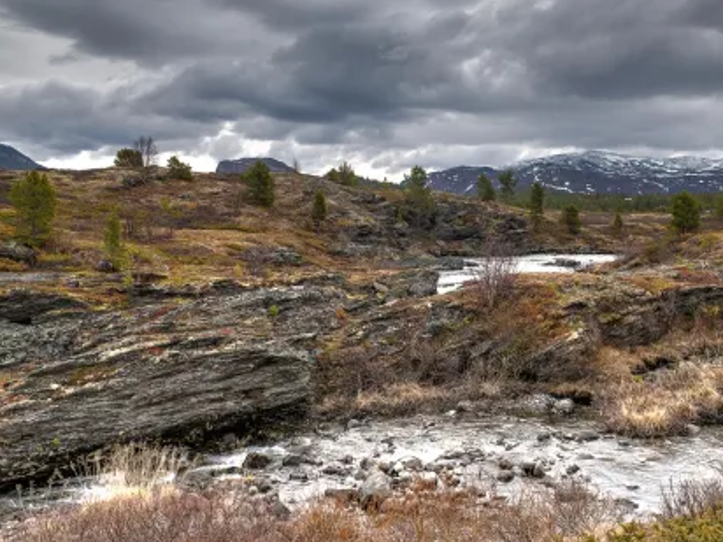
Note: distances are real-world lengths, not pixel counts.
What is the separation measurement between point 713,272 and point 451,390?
63.6ft

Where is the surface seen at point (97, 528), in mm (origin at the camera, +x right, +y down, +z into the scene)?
(-4062, 3971, 9851)

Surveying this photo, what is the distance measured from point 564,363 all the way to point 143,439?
47.7ft

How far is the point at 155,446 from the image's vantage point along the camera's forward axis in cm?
1689

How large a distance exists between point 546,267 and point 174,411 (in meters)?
66.6

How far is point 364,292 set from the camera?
44354mm

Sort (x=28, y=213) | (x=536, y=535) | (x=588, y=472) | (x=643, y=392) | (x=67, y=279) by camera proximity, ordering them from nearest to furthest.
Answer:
(x=536, y=535) → (x=588, y=472) → (x=643, y=392) → (x=67, y=279) → (x=28, y=213)

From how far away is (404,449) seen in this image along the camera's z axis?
16884 millimetres

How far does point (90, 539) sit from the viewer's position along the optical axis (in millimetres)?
9305

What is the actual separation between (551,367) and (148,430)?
14.0 m

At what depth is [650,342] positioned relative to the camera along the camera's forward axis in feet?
82.7

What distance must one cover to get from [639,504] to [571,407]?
7899mm

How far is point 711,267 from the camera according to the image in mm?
34294

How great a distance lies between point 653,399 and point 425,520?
37.6 ft

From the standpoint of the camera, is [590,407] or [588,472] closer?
[588,472]

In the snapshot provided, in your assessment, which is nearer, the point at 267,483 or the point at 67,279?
the point at 267,483

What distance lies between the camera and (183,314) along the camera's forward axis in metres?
26.0

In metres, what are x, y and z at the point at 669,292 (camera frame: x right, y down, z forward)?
(14.46, 0.99, 27.61)

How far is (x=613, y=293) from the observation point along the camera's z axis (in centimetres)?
2675

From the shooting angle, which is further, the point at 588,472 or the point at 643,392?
the point at 643,392

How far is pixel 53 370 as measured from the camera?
19861 millimetres

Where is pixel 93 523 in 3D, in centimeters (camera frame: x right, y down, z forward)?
(-429, 405, 1026)

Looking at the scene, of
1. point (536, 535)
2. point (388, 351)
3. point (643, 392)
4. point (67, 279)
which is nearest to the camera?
point (536, 535)
